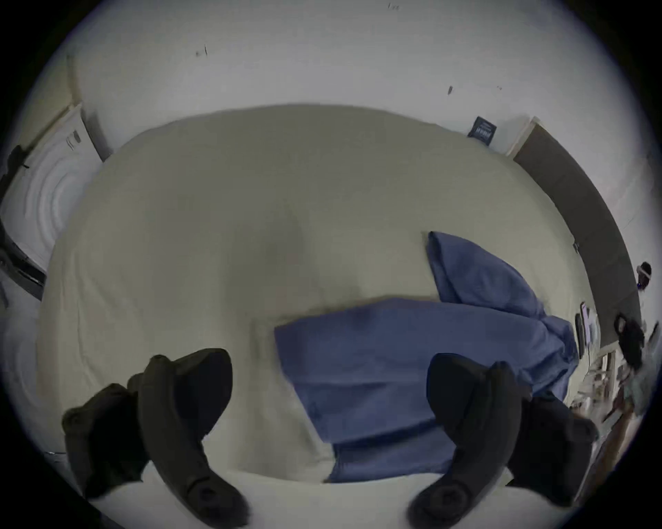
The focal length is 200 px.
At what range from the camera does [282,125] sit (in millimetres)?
429

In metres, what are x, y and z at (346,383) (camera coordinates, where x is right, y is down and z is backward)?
(0.015, 0.115, -0.168)

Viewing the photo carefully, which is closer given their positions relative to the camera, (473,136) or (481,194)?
(481,194)

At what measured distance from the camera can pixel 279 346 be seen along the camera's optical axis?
0.178 metres

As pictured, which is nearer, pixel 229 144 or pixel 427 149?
pixel 229 144

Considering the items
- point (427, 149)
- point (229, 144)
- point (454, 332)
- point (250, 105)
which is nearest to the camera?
point (454, 332)

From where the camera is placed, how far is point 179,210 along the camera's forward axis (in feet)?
0.828

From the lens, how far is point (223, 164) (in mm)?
319

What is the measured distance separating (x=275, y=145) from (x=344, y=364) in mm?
427

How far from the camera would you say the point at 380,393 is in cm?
16.7

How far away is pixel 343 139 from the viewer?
40.6cm

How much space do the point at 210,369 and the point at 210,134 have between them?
1.954ft

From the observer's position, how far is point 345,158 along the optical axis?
35.8 centimetres

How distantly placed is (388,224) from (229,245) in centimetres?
22.5

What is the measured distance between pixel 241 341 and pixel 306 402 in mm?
91

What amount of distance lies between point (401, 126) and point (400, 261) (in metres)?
0.554

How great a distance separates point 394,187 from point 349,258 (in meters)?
0.186

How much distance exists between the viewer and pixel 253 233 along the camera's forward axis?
246 mm

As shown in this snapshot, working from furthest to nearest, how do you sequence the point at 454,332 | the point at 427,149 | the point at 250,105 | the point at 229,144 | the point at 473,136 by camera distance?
1. the point at 473,136
2. the point at 250,105
3. the point at 427,149
4. the point at 229,144
5. the point at 454,332

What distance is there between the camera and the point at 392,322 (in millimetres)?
192

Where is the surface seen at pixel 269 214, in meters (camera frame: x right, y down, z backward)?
(-0.088, -0.073, -0.265)

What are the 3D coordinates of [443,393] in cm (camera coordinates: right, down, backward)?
(4.8, 5.5, -6.4)

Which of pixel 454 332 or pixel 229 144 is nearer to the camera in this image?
pixel 454 332
